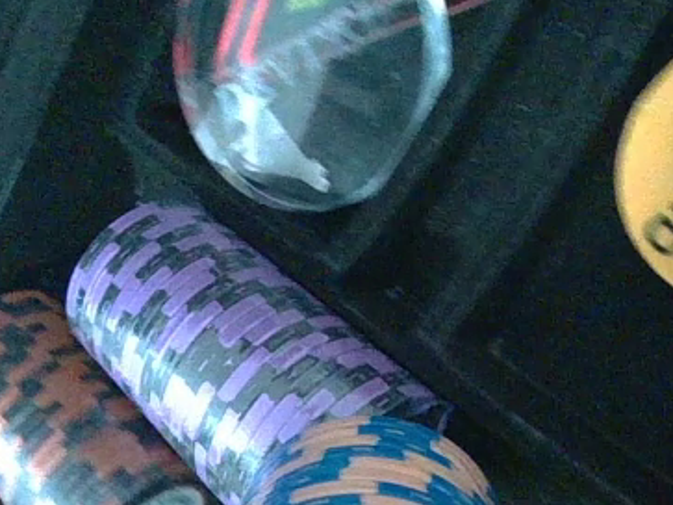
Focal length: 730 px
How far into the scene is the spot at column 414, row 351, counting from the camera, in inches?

approx. 4.9 inches

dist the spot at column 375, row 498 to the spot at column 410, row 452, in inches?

approx. 0.5 inches

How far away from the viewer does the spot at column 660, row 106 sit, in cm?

approx. 11.9 centimeters

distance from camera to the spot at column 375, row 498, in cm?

approx. 8.1 centimeters

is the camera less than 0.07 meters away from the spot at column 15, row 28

no

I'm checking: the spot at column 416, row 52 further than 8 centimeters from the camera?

yes

